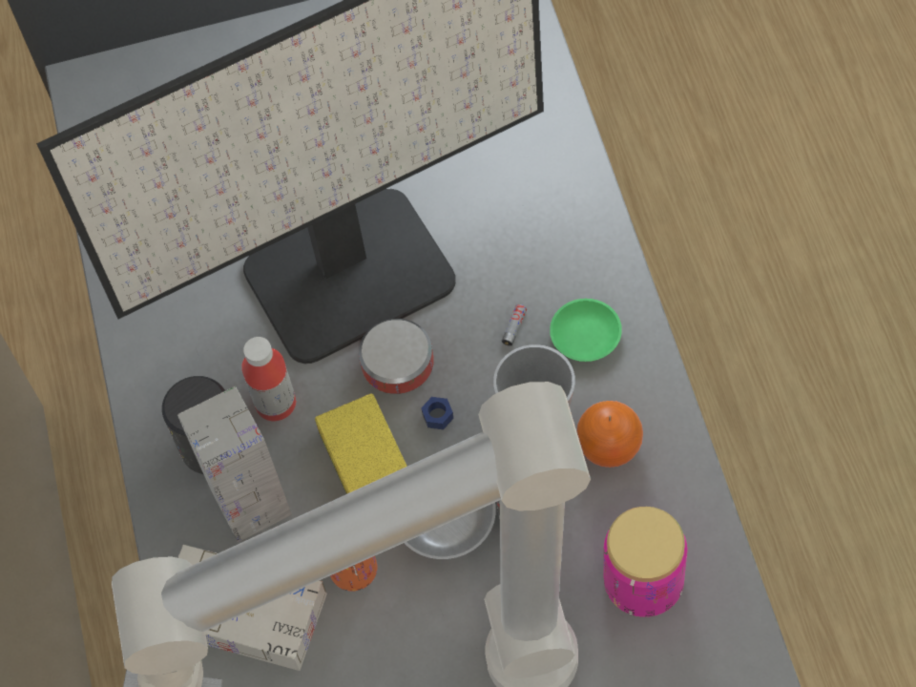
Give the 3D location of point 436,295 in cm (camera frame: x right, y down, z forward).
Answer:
(-2.5, -5.7, 223.5)

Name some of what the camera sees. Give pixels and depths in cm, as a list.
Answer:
- bowl [586, 329]: 220.6 cm
- can [396, 356]: 217.1 cm

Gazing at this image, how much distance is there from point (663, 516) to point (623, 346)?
288 mm

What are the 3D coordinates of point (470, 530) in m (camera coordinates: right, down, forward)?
(0.014, 0.207, 2.096)

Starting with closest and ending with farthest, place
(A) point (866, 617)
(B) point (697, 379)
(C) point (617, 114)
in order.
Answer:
(A) point (866, 617) < (B) point (697, 379) < (C) point (617, 114)

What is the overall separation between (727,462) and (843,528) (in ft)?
0.70

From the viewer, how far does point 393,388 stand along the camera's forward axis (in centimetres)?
217.1

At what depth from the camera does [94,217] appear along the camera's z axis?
75.65 inches

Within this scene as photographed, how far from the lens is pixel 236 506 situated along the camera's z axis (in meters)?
2.04

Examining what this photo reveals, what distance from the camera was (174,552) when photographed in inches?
83.14

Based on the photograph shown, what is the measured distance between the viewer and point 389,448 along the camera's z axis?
6.937ft

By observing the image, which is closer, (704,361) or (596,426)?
(596,426)

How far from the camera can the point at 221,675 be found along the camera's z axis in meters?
2.04

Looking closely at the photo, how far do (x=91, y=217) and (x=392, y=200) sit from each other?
0.48 meters

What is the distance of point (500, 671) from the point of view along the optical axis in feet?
6.51

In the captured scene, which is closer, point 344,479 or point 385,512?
point 385,512

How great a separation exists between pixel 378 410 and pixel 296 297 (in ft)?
0.65

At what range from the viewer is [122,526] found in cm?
311.0
